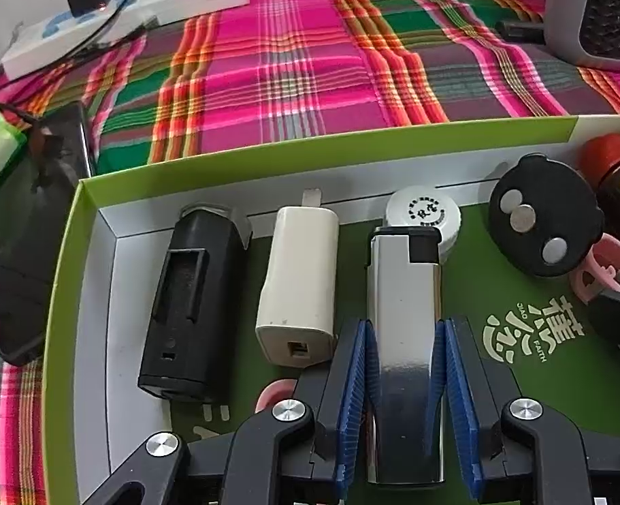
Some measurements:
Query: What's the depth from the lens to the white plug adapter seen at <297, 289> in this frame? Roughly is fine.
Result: I'd say 11 centimeters.
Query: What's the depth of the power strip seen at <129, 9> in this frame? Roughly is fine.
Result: 30 centimeters from the camera.
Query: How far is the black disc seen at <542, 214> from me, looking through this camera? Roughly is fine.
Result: Roughly 13 centimeters from the viewpoint.
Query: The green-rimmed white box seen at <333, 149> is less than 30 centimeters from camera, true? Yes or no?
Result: yes
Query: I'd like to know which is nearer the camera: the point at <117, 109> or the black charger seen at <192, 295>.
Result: The black charger seen at <192, 295>, by the look of it.
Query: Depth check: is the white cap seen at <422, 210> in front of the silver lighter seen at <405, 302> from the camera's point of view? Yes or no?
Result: no
